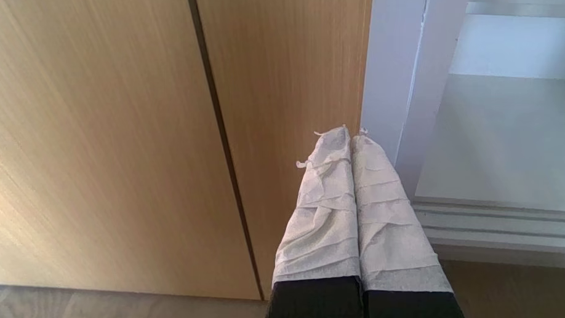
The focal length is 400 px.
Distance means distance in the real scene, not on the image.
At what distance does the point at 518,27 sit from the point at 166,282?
105.0 cm

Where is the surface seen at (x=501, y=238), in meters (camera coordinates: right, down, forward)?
(0.448, 0.164, 0.785)

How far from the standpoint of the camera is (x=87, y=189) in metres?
0.577

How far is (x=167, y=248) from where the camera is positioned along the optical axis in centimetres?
67.2

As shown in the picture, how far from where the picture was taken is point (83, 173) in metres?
0.549

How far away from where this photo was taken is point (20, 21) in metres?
0.391

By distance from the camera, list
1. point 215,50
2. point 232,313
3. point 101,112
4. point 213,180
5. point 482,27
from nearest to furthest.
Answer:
point 215,50 → point 101,112 → point 213,180 → point 232,313 → point 482,27

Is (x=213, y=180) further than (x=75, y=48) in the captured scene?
Yes

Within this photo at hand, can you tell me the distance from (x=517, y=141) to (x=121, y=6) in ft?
3.087

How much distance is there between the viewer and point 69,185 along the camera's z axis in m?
0.575

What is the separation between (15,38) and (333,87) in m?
0.316

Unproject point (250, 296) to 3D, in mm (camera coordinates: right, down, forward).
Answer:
(-62, 267, 779)

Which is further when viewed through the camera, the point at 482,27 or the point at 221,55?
the point at 482,27

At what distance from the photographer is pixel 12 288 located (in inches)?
34.15

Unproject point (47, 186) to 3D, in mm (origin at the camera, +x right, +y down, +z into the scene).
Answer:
(-331, 39, 583)

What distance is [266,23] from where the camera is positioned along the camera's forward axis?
35.9 centimetres

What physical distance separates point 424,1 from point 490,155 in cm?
62.9

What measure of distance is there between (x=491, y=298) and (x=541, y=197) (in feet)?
0.838

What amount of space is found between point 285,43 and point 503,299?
2.318 ft

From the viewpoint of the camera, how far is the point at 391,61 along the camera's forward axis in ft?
1.618

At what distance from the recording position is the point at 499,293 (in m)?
0.775

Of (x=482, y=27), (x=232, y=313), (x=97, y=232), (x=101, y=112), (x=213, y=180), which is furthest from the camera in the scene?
(x=482, y=27)

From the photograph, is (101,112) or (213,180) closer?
(101,112)
